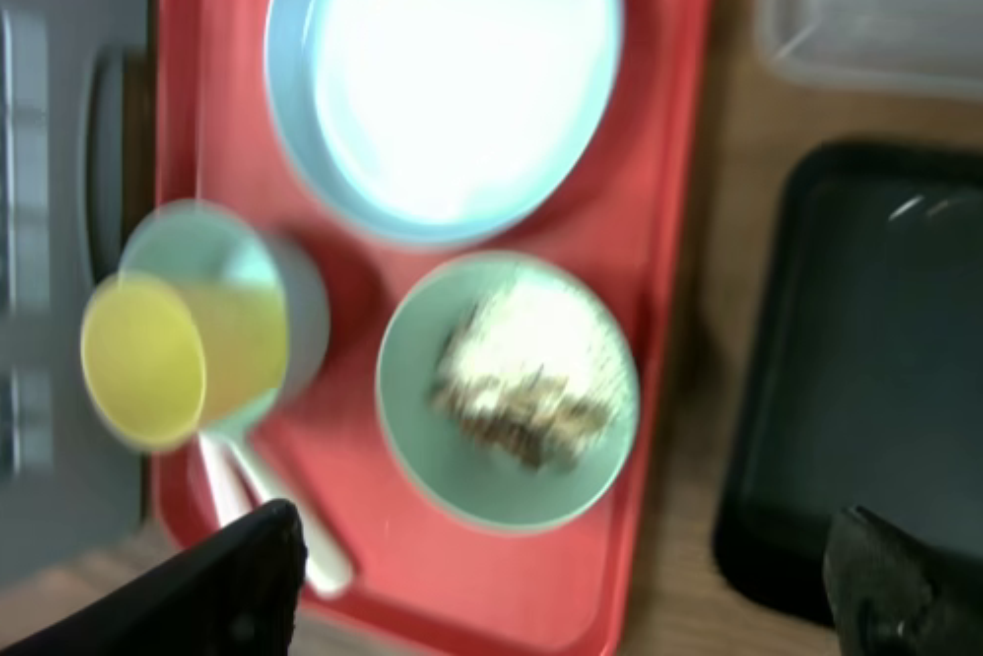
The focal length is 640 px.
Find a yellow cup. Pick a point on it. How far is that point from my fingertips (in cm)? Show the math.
Where the fingertips would meet: pixel (561, 534), depth ≈ 9.5 cm
Yellow cup: pixel (146, 351), depth ≈ 30.3 cm
Ahead = object depth - fingertip depth = 30.3 - 9.5 = 20.8 cm
Right of the fingertips ≈ -19.9 cm
Down from the fingertips ≈ -1.0 cm
Total distance = √(ahead² + right² + down²) = √(20.8² + (-19.9)² + (-1.0)²) = 28.8 cm
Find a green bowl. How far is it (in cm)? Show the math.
Location: (511, 499)
Edge pixels: (409, 294), (605, 490)
Span in the image = √((605 - 409)² + (490 - 294)²) = 277 px
Physical span ≈ 12.0 cm
Depth = focal length · physical span / span in the image = 640 · 12.0 / 277 = 27.7 cm
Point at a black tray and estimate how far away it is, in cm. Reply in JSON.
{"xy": [974, 391], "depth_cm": 25.2}
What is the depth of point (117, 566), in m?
0.44
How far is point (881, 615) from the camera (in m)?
0.08
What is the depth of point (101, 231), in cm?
37.4
